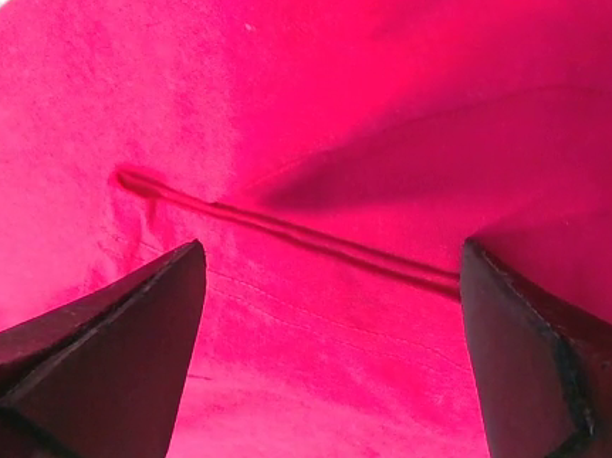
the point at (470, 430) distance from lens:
17.3 centimetres.
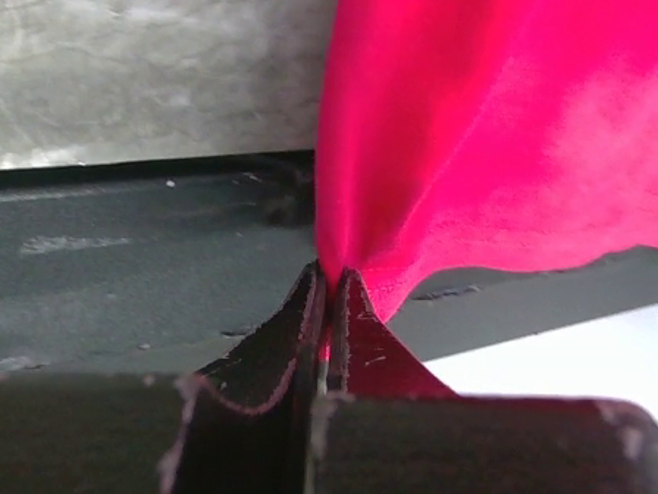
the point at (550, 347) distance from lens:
30.4 centimetres.
